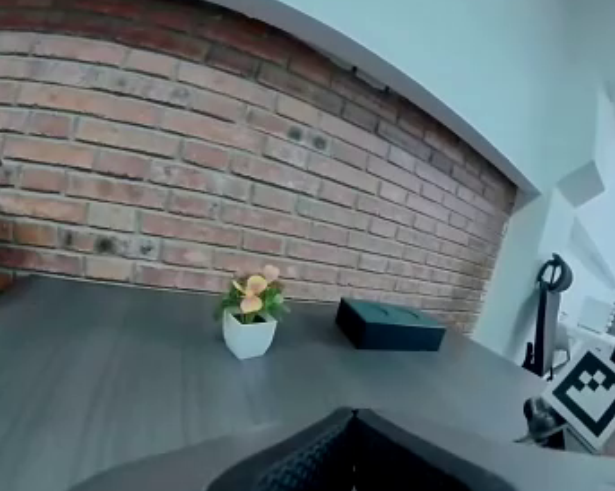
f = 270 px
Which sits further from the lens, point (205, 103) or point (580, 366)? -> Point (205, 103).
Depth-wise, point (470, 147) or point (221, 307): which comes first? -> Point (221, 307).
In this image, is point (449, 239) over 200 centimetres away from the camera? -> Nope.
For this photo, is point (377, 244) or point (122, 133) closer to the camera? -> Point (122, 133).
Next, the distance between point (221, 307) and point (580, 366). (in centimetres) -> 46.2 centimetres.
